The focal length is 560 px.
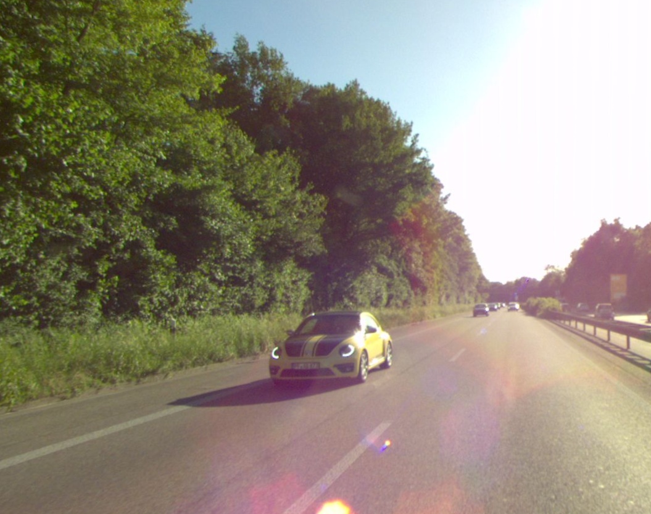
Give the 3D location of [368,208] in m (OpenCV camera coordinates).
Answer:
(3.38, -3.30, 40.27)

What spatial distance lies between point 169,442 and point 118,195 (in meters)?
14.0

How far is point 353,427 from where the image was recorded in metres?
7.84

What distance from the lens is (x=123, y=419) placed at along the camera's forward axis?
1021 cm

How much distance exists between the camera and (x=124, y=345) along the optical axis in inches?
602

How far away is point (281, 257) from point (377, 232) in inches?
740

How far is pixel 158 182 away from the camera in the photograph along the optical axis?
21680 millimetres

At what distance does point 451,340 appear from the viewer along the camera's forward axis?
79.6 feet

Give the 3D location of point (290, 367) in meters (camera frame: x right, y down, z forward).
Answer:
(-0.51, 2.12, 11.32)

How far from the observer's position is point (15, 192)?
15221 mm

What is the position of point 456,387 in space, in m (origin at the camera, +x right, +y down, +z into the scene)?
(2.59, 2.58, 10.82)

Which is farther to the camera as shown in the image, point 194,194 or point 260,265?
point 260,265

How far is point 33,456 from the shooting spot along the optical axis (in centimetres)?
799

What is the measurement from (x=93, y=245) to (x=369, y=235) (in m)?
29.4

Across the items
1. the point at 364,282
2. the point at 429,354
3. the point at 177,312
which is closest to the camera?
the point at 429,354

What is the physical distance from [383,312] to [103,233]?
83.7 ft

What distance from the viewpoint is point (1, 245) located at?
16339mm

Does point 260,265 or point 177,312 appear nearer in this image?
point 177,312

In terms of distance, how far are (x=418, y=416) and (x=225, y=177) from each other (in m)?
22.2

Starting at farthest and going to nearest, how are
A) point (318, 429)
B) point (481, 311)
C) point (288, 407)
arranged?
point (481, 311) > point (288, 407) > point (318, 429)

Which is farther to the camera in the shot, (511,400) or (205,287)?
(205,287)

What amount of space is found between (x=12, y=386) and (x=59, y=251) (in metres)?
8.07

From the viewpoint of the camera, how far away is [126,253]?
21.0 meters
